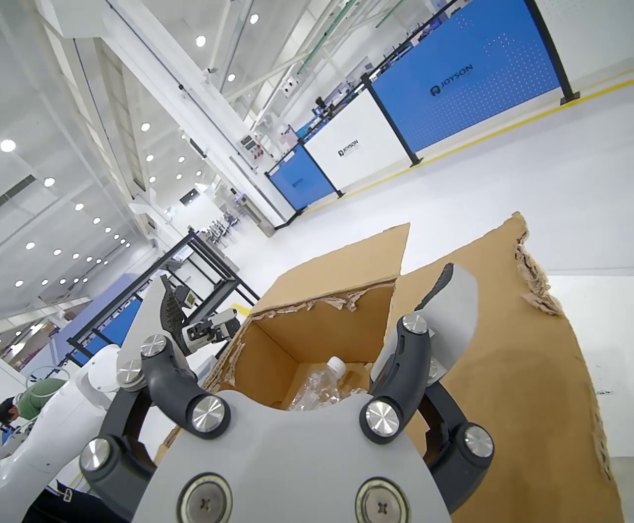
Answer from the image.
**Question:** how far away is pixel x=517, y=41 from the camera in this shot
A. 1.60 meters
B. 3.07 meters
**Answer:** A

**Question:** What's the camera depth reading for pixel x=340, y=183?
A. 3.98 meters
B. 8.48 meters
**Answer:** A

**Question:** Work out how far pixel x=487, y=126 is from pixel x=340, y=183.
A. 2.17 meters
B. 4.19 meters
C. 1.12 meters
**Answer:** A

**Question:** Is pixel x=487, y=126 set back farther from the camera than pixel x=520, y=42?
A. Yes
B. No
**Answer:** A

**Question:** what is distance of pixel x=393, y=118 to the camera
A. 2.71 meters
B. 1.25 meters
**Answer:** A

